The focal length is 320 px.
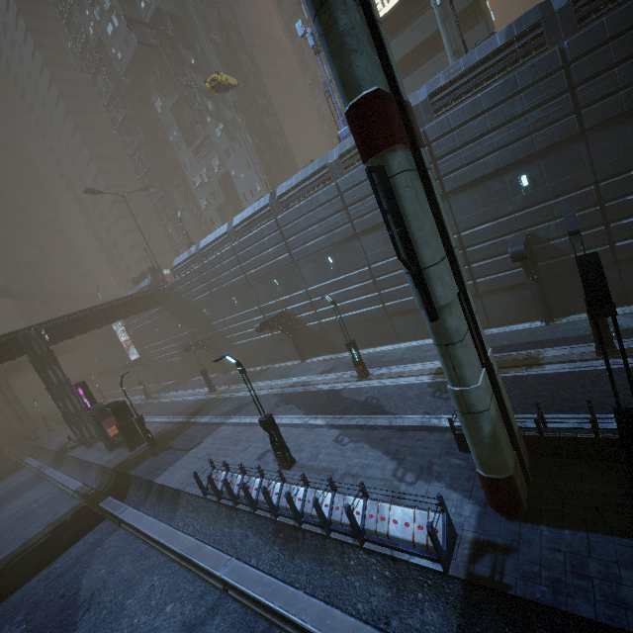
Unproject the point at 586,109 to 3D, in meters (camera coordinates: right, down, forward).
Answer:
(11.44, -8.79, 13.43)

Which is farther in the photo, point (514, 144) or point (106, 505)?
point (106, 505)

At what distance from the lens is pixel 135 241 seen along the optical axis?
6475cm

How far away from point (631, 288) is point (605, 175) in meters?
5.36

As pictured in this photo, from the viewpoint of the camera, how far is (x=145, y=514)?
606 inches

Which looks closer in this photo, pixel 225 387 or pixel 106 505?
pixel 106 505

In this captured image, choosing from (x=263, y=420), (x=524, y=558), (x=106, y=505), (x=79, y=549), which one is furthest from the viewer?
(x=106, y=505)

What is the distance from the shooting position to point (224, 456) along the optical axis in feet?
56.0

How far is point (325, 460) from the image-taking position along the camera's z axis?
13.1 metres

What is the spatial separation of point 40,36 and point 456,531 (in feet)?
313

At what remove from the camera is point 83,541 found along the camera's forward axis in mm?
16781

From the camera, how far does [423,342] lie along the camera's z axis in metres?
21.0

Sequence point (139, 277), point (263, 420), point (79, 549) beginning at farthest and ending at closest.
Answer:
point (139, 277) > point (79, 549) > point (263, 420)

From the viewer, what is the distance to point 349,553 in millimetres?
8977

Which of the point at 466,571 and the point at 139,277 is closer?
the point at 466,571

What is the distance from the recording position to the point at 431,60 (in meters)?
25.0

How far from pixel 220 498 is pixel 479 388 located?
11.6 metres

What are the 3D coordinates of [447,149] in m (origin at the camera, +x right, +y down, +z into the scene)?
(6.90, -8.78, 16.67)

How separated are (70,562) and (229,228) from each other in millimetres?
24393

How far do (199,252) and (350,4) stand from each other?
94.9 ft

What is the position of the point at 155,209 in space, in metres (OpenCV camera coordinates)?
(-26.77, -17.87, 52.72)

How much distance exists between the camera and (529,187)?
1553cm

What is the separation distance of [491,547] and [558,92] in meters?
17.5
